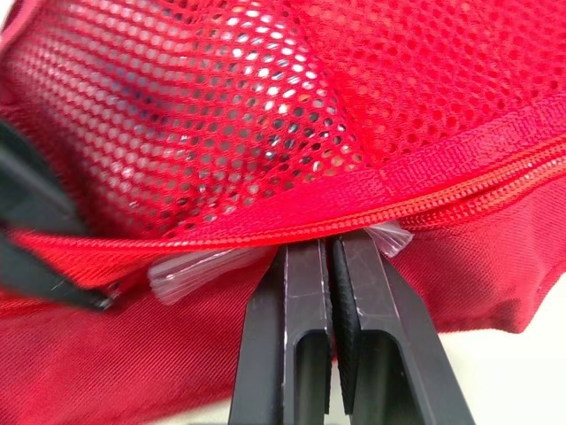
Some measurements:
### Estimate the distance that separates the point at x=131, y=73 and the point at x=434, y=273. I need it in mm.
103mm

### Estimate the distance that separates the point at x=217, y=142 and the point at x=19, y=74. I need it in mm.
80mm

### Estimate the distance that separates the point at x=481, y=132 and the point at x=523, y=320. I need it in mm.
52mm

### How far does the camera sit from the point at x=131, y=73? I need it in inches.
4.0in

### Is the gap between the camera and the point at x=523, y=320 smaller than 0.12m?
yes

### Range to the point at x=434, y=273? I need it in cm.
9.2cm

